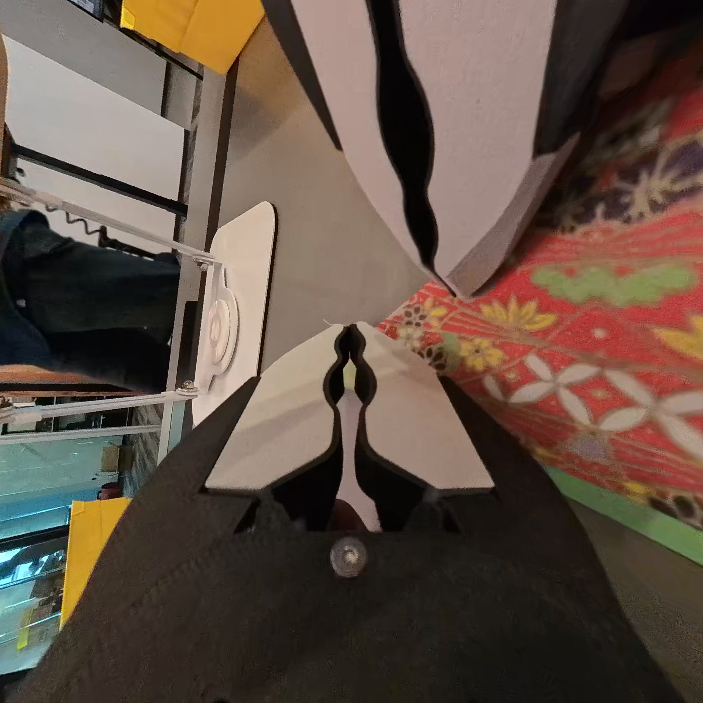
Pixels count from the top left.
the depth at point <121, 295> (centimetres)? It's roughly 80.7 cm from the lens.
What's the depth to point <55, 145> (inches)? Approximately 123.0 in.
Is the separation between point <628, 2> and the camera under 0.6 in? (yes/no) No.
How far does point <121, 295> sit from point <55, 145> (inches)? The distance is about 156.5 in.
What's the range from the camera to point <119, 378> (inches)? 38.1 in.
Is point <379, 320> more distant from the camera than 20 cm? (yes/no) No.
